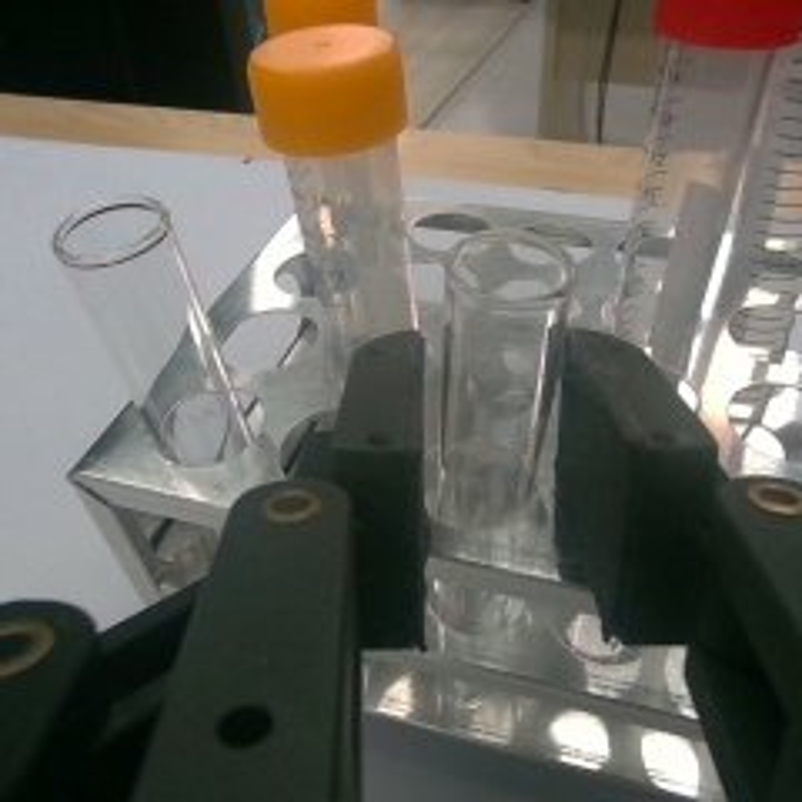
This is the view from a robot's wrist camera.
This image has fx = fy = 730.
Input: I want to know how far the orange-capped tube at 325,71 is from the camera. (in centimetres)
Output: 9.1
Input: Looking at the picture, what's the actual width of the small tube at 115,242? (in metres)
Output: 0.014
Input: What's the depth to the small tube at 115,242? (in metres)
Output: 0.101
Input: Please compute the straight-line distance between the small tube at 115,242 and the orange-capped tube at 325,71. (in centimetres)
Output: 3.8
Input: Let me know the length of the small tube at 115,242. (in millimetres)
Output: 41
